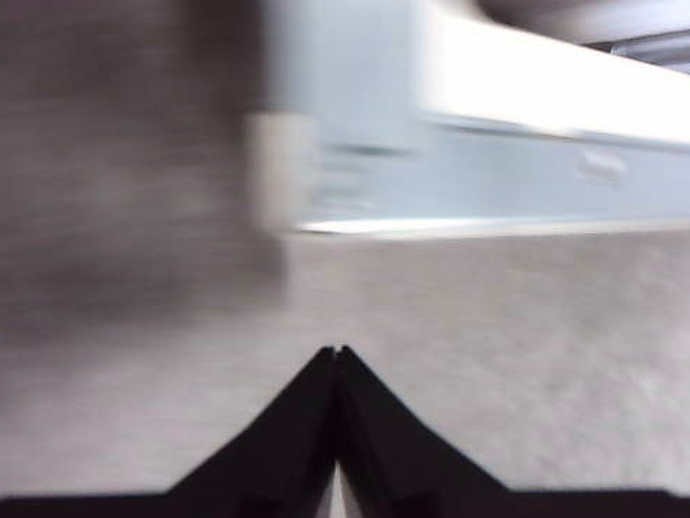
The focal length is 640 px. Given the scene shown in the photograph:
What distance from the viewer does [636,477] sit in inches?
11.78

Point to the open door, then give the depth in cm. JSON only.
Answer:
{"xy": [510, 167], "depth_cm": 13.2}

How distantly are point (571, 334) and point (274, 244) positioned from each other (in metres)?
0.140

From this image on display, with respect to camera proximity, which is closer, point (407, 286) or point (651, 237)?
point (407, 286)

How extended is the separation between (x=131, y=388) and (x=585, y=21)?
0.610 feet

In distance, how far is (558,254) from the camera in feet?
0.755

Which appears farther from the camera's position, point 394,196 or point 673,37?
point 673,37

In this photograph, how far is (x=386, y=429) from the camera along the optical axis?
0.096 m

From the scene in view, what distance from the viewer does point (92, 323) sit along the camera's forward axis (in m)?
0.129

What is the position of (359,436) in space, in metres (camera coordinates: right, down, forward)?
(0.002, 0.026, 0.094)

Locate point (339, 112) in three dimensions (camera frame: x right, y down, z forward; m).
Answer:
(-0.001, -0.023, 0.100)

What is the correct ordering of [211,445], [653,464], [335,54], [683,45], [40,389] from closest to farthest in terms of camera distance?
1. [335,54]
2. [40,389]
3. [211,445]
4. [683,45]
5. [653,464]

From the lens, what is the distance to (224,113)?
140 mm

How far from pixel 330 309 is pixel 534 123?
0.225 ft

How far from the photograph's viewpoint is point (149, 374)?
0.456 feet

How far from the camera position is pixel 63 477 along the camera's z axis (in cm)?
13.1

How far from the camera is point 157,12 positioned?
12.8cm

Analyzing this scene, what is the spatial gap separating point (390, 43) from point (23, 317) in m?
0.084
